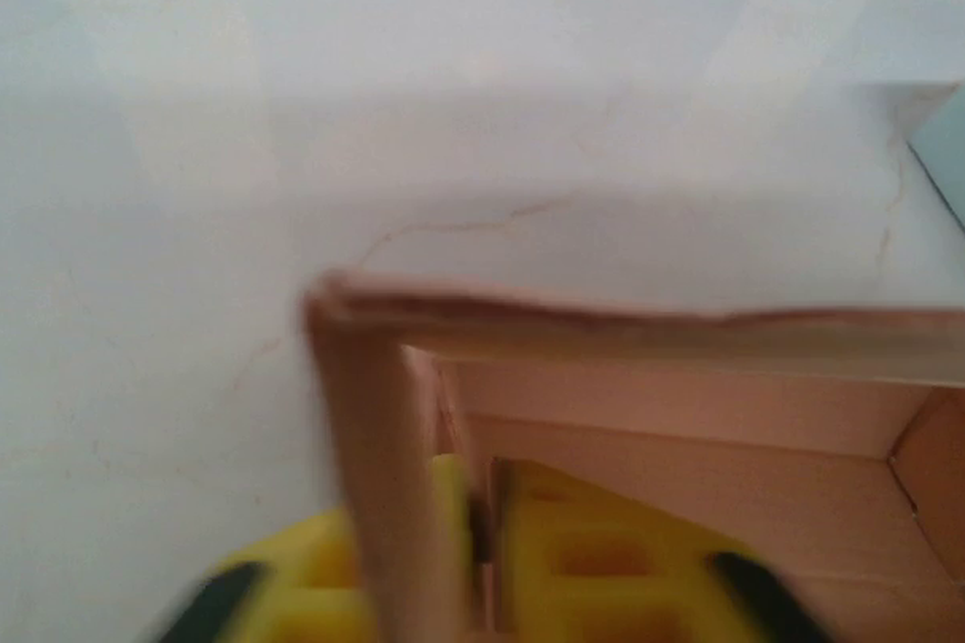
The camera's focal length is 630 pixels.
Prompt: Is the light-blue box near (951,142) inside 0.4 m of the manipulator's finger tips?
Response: Yes.

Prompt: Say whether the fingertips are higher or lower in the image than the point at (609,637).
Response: Higher.

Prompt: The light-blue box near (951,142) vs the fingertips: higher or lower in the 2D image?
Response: Higher.

